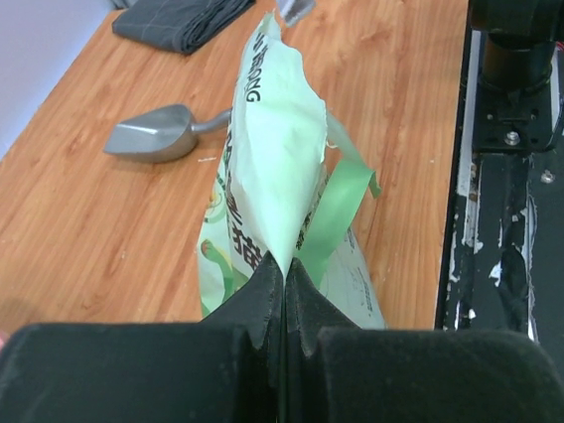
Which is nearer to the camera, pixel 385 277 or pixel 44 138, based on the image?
pixel 385 277

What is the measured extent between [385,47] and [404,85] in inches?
3.17

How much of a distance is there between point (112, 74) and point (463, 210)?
622 mm

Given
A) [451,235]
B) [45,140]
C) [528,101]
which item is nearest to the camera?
[451,235]

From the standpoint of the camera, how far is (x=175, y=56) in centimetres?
65.8

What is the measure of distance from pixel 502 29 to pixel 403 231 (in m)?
0.197

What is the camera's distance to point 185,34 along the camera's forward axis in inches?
25.06

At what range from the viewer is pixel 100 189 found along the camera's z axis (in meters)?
0.540

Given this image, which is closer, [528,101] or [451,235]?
[451,235]

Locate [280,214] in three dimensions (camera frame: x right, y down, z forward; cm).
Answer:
(-0.1, 0.1, 13.7)

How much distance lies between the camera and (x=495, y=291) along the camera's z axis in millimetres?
319

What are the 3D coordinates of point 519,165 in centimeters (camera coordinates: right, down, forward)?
(22.9, -4.4, 36.9)

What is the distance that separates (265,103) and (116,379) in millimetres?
145

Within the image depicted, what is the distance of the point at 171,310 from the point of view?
40.6 centimetres

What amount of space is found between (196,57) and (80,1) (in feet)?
1.164

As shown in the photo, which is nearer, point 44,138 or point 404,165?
point 404,165

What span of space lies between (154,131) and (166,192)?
100 millimetres

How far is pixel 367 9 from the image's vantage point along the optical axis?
56.6 cm

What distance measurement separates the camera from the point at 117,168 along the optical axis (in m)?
0.552

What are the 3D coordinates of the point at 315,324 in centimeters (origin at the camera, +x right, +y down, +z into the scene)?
(0.7, 2.4, 8.1)

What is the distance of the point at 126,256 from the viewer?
46.2 centimetres

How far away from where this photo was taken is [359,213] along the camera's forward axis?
1.301ft

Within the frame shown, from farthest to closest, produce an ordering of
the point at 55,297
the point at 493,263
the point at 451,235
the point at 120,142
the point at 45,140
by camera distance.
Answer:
1. the point at 45,140
2. the point at 120,142
3. the point at 55,297
4. the point at 451,235
5. the point at 493,263
